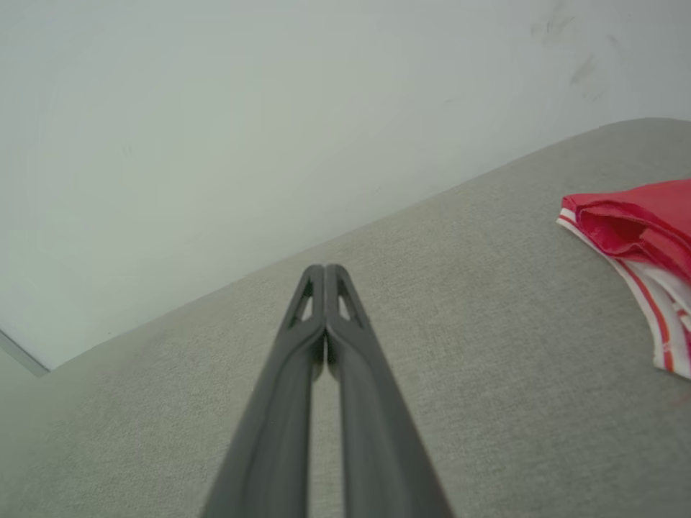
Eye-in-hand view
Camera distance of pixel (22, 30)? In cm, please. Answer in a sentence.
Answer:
The distance from the camera to pixel (22, 30) is 52.4 cm.
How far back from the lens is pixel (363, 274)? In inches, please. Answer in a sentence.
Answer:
Pixel (363, 274) sits 14.7 in from the camera.
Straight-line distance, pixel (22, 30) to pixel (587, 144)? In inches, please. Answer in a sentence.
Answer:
Measured in 3D, the distance from pixel (22, 30) to pixel (587, 144) is 34.3 in.
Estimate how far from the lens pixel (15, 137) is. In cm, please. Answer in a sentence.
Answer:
Measured from the camera, pixel (15, 137) is 61.3 cm away.
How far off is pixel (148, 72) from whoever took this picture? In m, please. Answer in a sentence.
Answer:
The range from the camera to pixel (148, 72) is 0.561 m.
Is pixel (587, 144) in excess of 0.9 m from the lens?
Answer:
no
